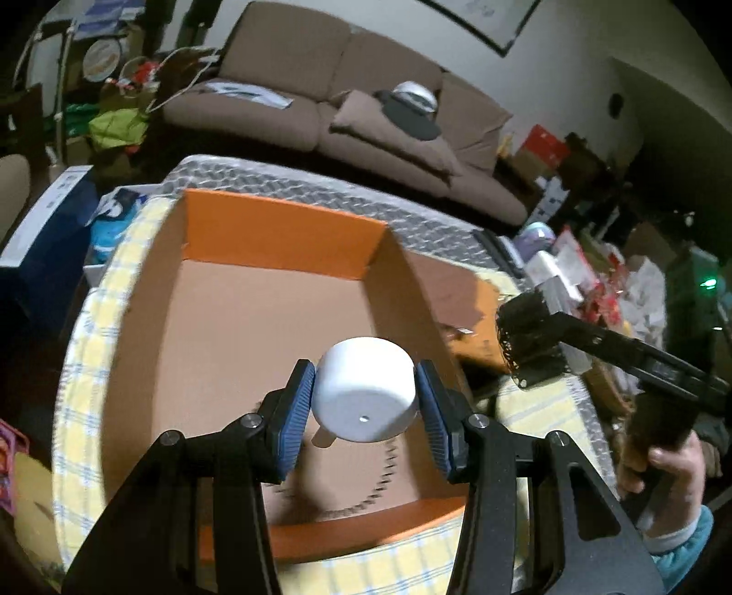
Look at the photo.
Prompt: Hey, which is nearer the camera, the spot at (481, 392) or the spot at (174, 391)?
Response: The spot at (174, 391)

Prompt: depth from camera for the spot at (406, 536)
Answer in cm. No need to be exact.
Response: About 12 centimeters

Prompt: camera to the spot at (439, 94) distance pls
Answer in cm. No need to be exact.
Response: About 130 centimeters

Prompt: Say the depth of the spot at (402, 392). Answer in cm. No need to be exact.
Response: About 10 centimeters

